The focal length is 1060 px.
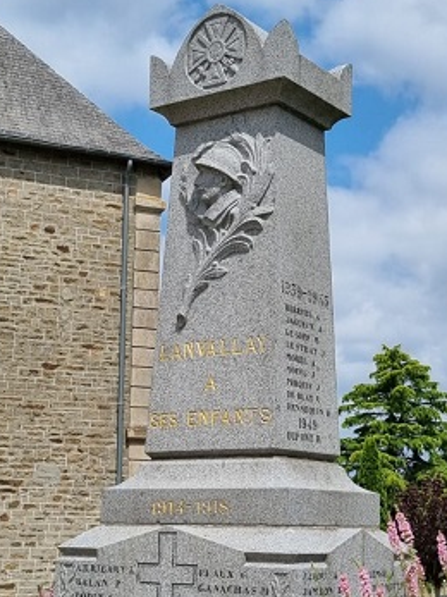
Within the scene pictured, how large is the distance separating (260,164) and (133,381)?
942cm

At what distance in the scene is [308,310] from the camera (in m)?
6.20

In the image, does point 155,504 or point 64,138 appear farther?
point 64,138

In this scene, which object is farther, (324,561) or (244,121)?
(244,121)

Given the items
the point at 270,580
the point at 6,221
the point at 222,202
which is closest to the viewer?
the point at 270,580

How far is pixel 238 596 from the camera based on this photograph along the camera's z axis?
5.29 m

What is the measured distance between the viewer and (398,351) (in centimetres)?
3795

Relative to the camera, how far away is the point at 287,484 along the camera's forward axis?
5.58 metres

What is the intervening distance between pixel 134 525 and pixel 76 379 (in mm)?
9094

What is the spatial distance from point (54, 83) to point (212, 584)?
1276 centimetres

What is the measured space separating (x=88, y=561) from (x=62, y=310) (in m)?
9.37

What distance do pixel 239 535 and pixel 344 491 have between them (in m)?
0.78

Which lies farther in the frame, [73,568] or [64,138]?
[64,138]

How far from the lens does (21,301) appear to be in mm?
14920

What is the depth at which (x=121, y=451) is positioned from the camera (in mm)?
14993

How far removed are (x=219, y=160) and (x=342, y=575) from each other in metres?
2.65

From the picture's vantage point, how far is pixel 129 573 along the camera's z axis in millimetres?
5804

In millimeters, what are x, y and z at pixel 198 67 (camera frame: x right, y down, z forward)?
(-148, -1401, 6597)

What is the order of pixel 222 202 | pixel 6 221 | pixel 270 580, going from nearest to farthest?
pixel 270 580
pixel 222 202
pixel 6 221

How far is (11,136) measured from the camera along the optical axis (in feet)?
49.6

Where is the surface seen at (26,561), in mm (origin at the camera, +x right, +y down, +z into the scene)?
(-2642, 3536, 14335)

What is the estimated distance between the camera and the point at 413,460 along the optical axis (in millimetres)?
37268

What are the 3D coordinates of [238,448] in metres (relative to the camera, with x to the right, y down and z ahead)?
(0.08, 0.84, 5.92)
